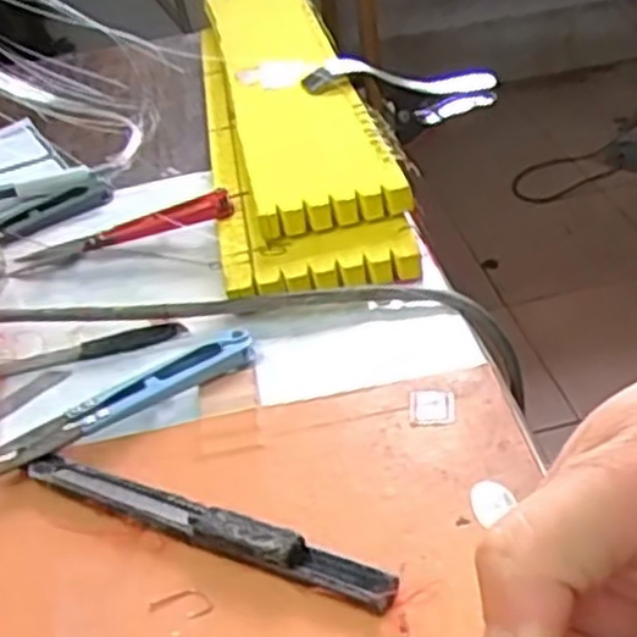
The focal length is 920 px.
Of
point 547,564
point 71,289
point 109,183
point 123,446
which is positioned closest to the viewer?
point 547,564

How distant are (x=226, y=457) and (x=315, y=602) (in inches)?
2.66

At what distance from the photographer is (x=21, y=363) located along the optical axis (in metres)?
0.360

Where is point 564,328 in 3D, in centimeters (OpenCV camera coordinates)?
(37.4, 1.6, 137.5)

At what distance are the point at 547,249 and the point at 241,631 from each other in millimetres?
1443

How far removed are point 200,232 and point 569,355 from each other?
1034 millimetres

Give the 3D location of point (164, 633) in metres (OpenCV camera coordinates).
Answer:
(-0.041, 0.083, 0.246)

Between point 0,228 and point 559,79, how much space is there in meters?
1.959

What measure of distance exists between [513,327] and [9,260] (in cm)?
100.2

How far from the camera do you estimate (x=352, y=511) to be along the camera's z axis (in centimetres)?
27.1

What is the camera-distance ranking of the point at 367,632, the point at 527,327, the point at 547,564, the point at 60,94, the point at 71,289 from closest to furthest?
the point at 547,564 → the point at 367,632 → the point at 71,289 → the point at 60,94 → the point at 527,327

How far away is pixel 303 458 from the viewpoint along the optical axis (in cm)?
29.4

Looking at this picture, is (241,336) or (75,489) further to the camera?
(241,336)

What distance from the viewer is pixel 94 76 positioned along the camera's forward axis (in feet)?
1.908

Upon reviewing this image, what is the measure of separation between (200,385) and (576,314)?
115.1cm

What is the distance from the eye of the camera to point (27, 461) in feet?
0.993

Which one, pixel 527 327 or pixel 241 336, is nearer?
pixel 241 336

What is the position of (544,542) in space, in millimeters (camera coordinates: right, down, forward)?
(41, 41, 165)

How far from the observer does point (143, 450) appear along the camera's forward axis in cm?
30.8

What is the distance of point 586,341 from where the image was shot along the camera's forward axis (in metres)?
1.366

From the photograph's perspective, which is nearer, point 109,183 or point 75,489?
point 75,489

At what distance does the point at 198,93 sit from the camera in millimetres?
571

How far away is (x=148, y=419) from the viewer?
317mm
